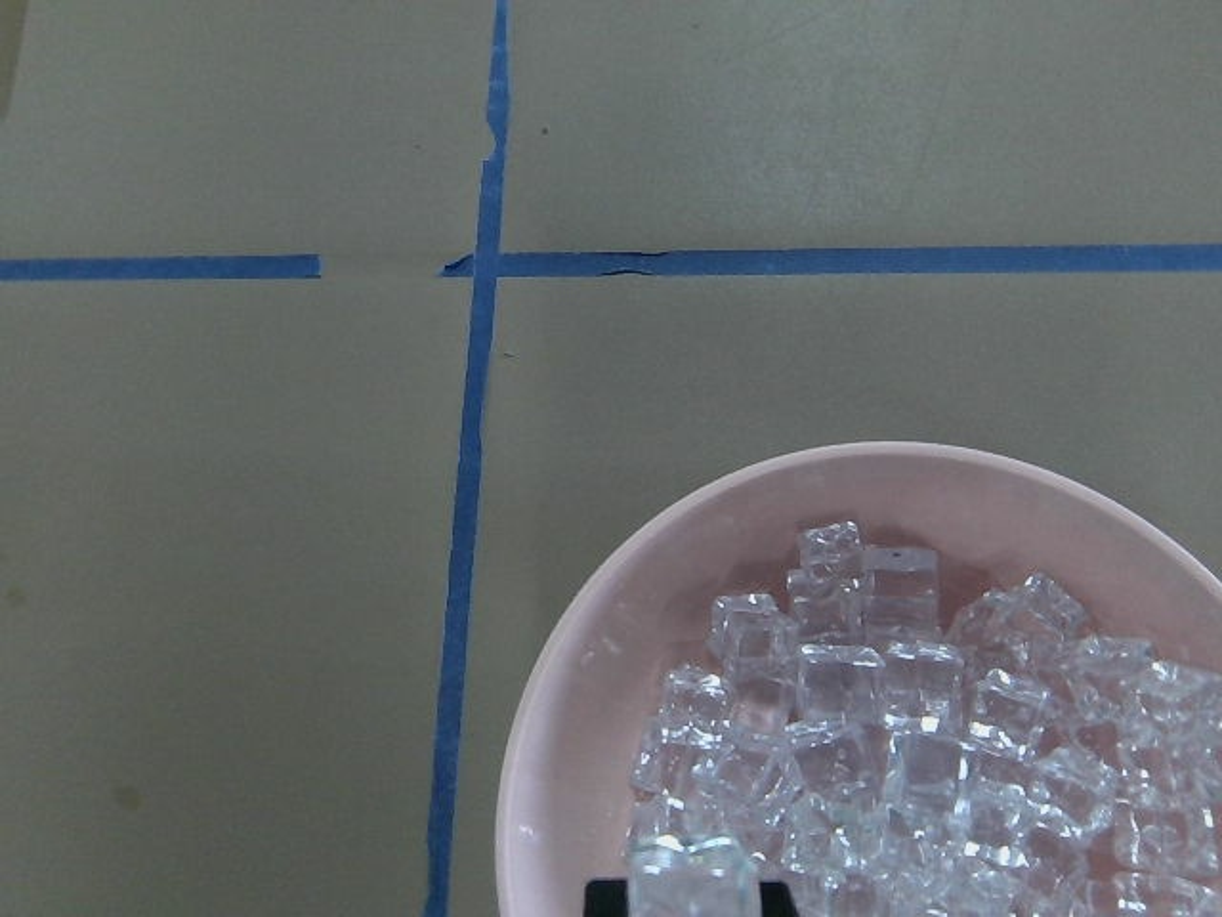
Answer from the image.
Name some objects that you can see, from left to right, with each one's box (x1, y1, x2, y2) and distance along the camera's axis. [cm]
- blue tape: [0, 254, 321, 281]; 37.5 cm
- blue tape: [424, 0, 510, 917]; 36.2 cm
- blue tape: [441, 245, 1222, 277]; 32.5 cm
- pink bowl: [496, 443, 1222, 917]; 25.9 cm

